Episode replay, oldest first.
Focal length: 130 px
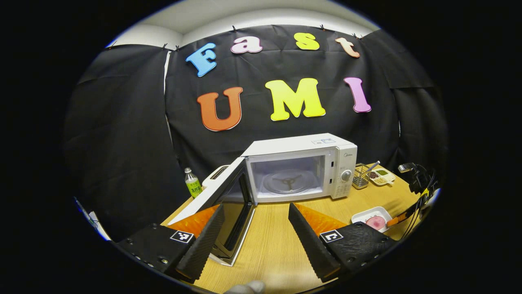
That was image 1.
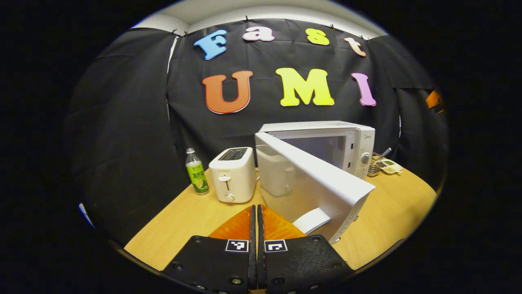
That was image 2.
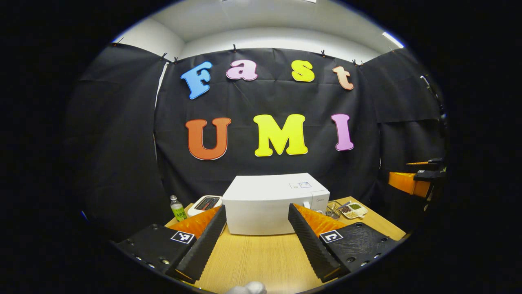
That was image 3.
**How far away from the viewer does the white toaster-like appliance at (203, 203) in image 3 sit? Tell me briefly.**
498 millimetres.

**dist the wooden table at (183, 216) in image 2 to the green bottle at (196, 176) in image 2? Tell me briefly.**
Just about 171 millimetres.

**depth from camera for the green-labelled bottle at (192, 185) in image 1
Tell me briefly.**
The green-labelled bottle at (192, 185) in image 1 sits about 470 millimetres away.

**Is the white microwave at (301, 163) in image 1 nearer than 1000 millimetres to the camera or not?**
yes

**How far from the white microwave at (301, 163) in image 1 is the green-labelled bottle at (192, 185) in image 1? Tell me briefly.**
It comes to 510 millimetres.

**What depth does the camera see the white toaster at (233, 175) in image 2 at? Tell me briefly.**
364 millimetres.

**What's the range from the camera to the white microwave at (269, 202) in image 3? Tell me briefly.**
Roughly 404 millimetres from the viewpoint.

